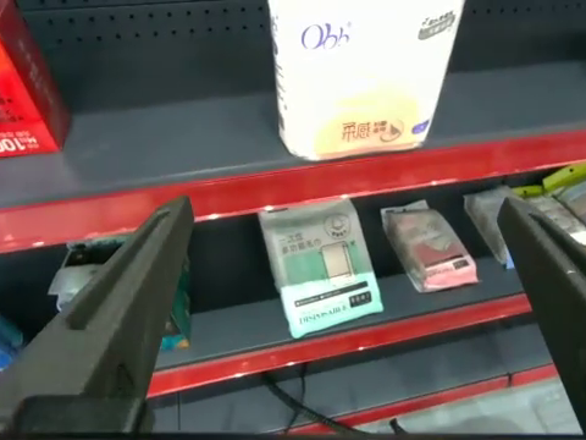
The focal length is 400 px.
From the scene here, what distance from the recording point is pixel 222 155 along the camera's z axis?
0.41 meters

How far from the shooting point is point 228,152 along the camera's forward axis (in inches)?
16.21

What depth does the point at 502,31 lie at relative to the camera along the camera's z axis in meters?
0.59

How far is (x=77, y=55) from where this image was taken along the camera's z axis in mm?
562

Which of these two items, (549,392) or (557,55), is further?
(549,392)

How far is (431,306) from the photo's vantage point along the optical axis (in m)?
0.73

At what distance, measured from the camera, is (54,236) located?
397 millimetres

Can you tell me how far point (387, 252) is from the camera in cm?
83.0

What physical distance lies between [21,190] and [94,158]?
6.9 cm

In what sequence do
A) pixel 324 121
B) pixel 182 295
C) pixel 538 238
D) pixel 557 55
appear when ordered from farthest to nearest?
1. pixel 182 295
2. pixel 557 55
3. pixel 324 121
4. pixel 538 238

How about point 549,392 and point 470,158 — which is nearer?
point 470,158

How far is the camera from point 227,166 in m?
0.40

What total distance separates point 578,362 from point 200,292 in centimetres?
74.2

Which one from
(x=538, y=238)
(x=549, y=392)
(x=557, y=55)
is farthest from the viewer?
(x=549, y=392)

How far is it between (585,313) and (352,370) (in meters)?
1.04

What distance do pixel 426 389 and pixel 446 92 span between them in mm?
830

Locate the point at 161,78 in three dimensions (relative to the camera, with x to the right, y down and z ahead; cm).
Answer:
(-16.4, -17.7, 51.8)

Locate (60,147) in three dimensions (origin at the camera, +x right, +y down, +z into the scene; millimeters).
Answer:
(-236, -74, 425)

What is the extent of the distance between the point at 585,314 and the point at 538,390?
4.297 ft

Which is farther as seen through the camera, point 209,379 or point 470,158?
point 209,379

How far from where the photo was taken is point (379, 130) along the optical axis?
14.85 inches

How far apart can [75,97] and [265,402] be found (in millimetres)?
802

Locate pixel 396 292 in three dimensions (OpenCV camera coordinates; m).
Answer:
(0.197, 0.139, 0.754)
